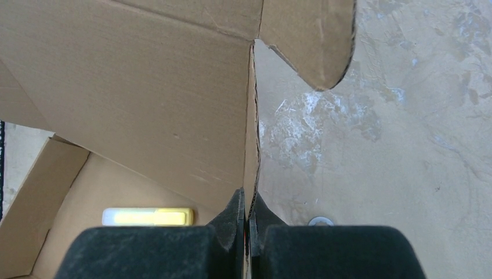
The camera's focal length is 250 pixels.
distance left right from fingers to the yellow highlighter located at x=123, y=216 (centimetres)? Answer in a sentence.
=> Measured sideways from the fingers, the position of the yellow highlighter located at x=123, y=216 is 15.6 cm left.
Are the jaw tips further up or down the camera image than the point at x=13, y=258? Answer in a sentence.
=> In the camera image, the jaw tips appear further up.
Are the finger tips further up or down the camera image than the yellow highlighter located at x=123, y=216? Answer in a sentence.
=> The finger tips are further up in the camera image.
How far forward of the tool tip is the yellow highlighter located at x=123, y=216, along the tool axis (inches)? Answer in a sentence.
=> Along where the gripper points, the separation between its tips and the yellow highlighter located at x=123, y=216 is 2.6 in.
